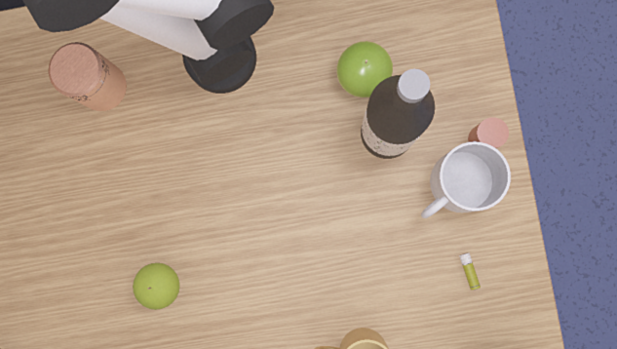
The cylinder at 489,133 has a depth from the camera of 868 millimetres.
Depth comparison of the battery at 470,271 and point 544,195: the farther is point 544,195.
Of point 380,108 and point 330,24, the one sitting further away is point 330,24.
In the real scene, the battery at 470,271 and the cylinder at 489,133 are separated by 191 millimetres, point to point.
